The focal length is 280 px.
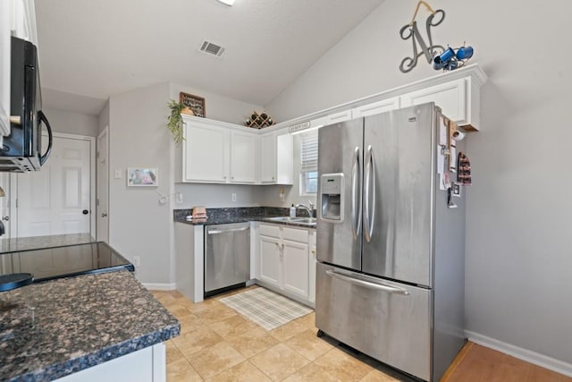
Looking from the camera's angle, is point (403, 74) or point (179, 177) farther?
point (179, 177)

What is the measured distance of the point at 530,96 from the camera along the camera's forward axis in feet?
7.11

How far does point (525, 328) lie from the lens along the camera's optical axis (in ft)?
7.10

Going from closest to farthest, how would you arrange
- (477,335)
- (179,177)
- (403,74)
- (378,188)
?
(378,188), (477,335), (403,74), (179,177)

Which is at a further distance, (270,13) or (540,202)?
(270,13)

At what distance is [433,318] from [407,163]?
3.33 feet

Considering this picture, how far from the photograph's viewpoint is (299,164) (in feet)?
13.1

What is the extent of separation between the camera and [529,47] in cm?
217

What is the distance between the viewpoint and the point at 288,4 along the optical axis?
113 inches

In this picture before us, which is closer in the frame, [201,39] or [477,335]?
[477,335]

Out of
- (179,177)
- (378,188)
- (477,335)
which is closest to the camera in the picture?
(378,188)

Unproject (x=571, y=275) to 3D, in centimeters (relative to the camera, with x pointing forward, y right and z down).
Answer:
(199, 202, 59)

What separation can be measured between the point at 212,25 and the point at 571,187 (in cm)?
339

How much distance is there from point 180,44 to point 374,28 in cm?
216

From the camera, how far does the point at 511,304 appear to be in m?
2.24

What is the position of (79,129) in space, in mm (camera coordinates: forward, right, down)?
(4379, -3207, -960)

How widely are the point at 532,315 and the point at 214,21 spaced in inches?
150

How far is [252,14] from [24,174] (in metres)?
3.85

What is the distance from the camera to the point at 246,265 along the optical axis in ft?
11.8

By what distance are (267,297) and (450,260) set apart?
204 centimetres

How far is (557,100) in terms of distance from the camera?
6.77 ft

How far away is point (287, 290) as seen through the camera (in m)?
3.23

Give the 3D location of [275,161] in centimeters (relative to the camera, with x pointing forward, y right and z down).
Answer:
(389, -14, -41)
